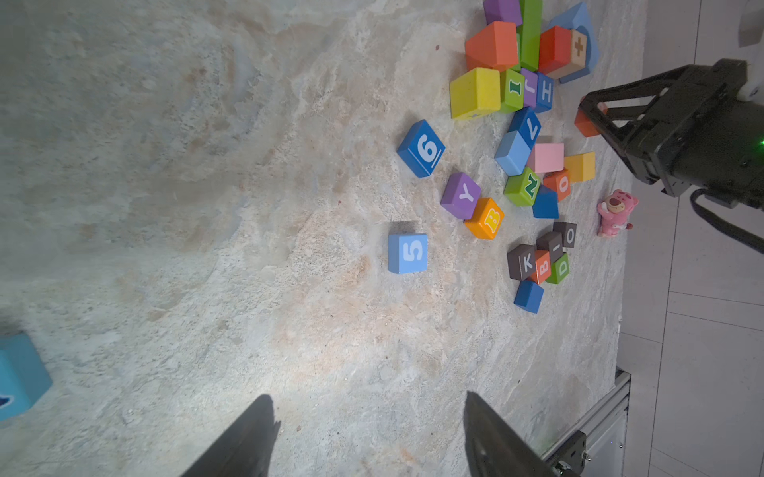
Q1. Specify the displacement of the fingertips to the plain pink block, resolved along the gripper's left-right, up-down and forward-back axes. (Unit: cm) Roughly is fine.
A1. 19 cm to the right / 4 cm up / 24 cm forward

